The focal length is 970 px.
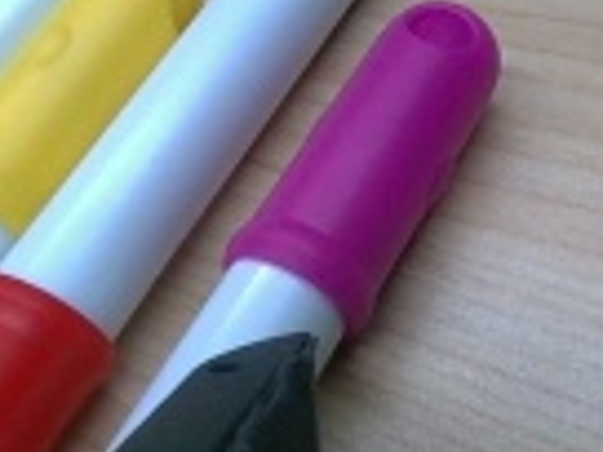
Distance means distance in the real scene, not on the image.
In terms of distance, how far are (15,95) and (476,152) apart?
57 millimetres

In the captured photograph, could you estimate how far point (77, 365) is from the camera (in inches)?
4.51

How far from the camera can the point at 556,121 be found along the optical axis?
0.435 ft

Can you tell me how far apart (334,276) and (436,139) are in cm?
2.3

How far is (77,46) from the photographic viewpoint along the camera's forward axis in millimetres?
135

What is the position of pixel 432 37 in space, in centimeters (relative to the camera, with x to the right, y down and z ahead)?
(1.7, -2.4, 12.8)

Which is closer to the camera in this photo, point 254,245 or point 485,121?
point 254,245

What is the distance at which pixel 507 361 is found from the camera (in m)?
0.113

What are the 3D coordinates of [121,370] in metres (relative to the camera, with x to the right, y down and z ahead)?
(-0.021, 0.018, 0.124)

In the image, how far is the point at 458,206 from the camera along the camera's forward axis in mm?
128

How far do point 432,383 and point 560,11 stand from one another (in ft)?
0.212

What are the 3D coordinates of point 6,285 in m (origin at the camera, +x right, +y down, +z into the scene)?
(-0.031, 0.007, 0.115)

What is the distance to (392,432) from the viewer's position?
0.111 metres

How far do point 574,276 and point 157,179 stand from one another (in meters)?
0.052

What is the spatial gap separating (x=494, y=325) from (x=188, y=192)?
0.041 meters

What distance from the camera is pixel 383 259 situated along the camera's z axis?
0.114m

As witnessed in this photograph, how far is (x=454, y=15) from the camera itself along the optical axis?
127 mm

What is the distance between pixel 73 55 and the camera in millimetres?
135

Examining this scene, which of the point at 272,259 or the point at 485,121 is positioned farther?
the point at 485,121
